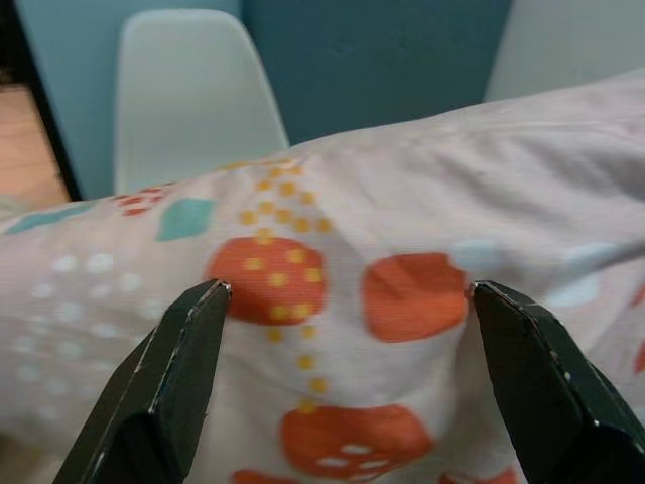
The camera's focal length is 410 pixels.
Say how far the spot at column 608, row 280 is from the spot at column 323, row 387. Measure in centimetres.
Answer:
8.3 cm
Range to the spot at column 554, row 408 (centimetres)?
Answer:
7.4 cm
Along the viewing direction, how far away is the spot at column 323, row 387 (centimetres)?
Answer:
10.3 cm
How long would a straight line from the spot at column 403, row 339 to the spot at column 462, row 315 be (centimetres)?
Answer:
1.7 cm
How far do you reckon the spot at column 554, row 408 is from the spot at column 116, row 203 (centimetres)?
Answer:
13.9 cm
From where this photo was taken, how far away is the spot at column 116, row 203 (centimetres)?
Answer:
14.1 cm
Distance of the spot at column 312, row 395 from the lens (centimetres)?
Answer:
10.4 cm
